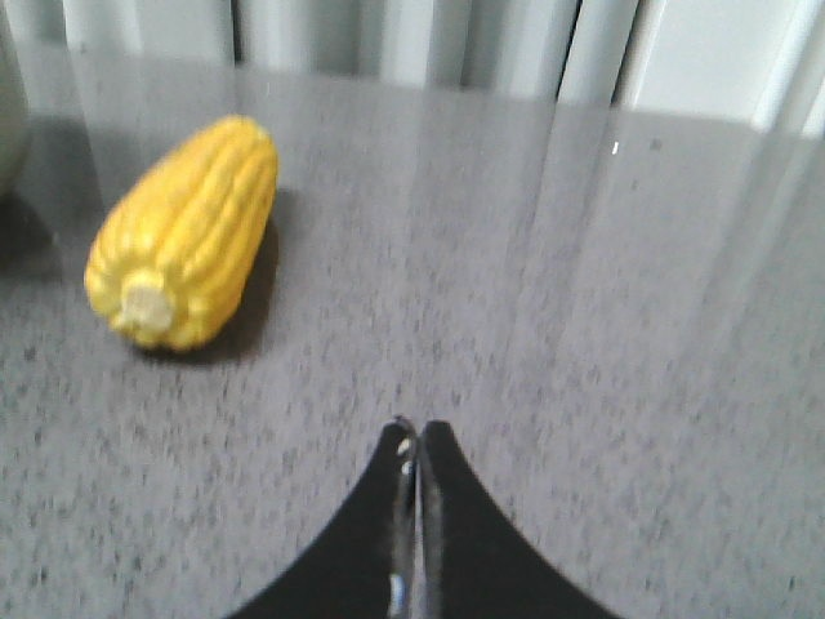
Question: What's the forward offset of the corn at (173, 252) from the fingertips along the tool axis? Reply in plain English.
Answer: To be level with the corn at (173, 252), the gripper must still advance 0.098m.

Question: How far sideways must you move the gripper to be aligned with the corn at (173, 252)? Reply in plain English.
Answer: The lateral offset of the corn at (173, 252) from the gripper fingertips is 0.078m to the left.

